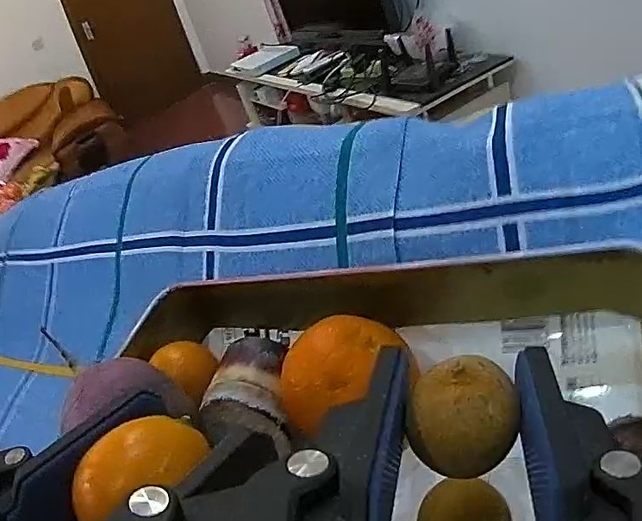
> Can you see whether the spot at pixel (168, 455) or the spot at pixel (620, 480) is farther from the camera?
The spot at pixel (168, 455).
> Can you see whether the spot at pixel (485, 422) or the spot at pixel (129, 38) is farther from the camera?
The spot at pixel (129, 38).
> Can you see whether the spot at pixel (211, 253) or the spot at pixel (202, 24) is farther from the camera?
The spot at pixel (202, 24).
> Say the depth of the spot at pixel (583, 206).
7.2in.
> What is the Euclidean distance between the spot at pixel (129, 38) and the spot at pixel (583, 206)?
181.0in.
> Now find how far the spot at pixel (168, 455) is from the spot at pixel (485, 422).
2.8in.
